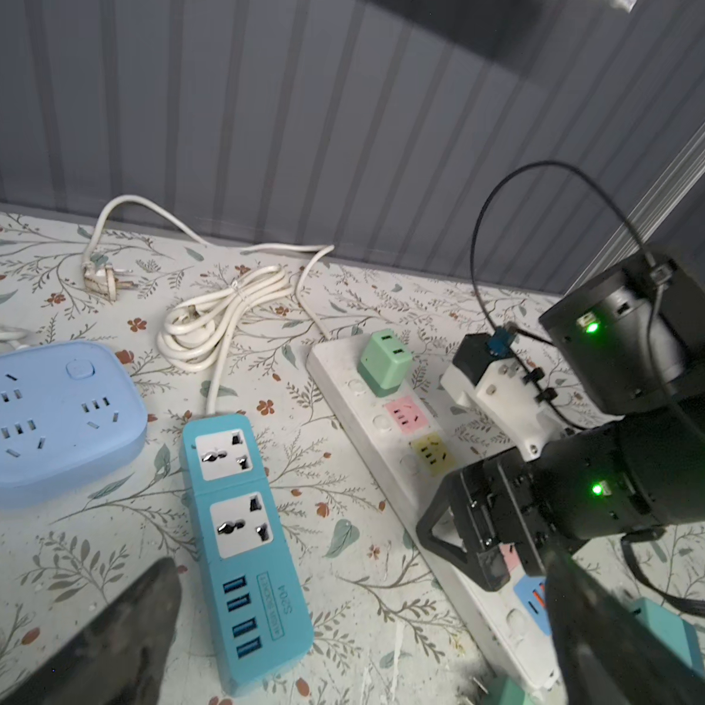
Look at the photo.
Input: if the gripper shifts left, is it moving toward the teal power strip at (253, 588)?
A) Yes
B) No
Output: A
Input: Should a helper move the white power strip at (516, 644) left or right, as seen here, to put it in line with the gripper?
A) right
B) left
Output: B
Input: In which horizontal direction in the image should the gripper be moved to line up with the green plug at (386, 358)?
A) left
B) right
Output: B
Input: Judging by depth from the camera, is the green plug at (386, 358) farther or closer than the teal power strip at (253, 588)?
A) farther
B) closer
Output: A
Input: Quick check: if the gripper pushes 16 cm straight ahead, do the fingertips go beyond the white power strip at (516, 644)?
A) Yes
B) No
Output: A
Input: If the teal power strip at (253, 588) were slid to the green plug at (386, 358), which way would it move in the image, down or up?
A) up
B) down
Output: A
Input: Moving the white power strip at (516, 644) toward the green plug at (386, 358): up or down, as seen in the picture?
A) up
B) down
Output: A
